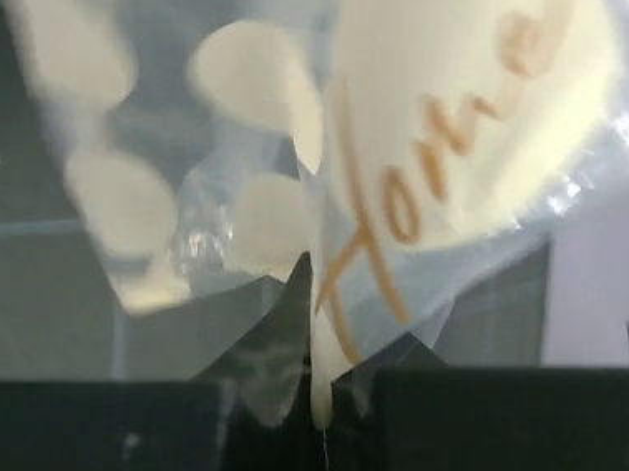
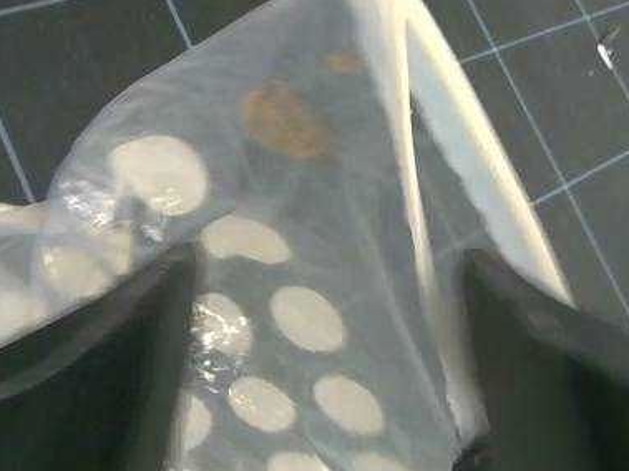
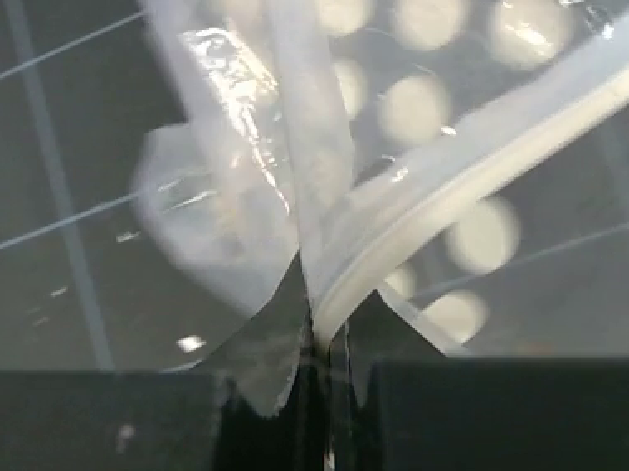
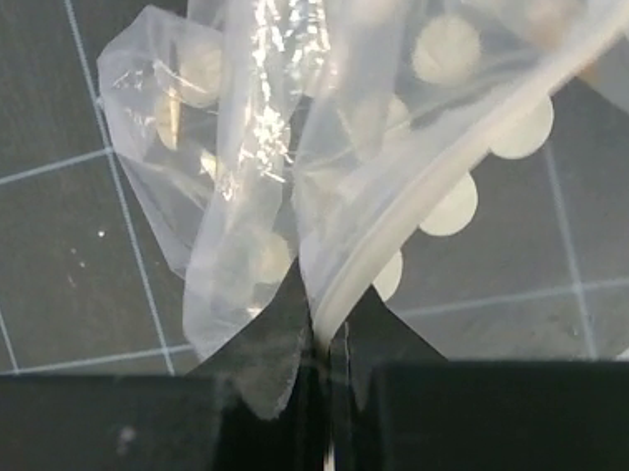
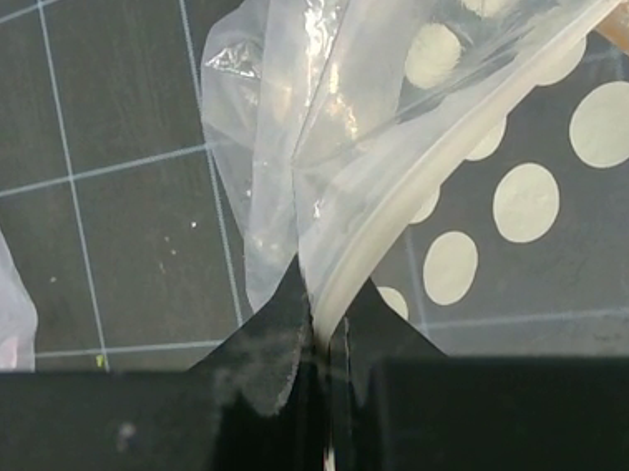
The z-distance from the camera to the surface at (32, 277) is 0.43 m.
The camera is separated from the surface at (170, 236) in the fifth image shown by 0.37 m.
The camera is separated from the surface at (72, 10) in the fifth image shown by 0.38 m.
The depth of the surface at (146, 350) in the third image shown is 0.40 m.
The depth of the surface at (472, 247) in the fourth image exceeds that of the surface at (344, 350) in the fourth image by 0.19 m.
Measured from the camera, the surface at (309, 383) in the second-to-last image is 0.08 m away.
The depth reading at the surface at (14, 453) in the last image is 0.03 m.
